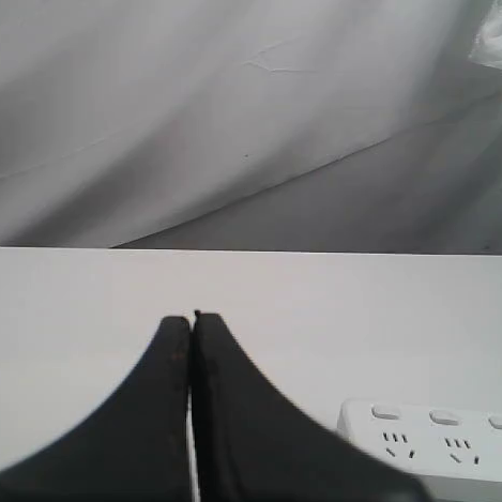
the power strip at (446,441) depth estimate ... 0.359m
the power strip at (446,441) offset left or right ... right by 0.173m
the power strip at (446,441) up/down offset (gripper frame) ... down by 0.186m
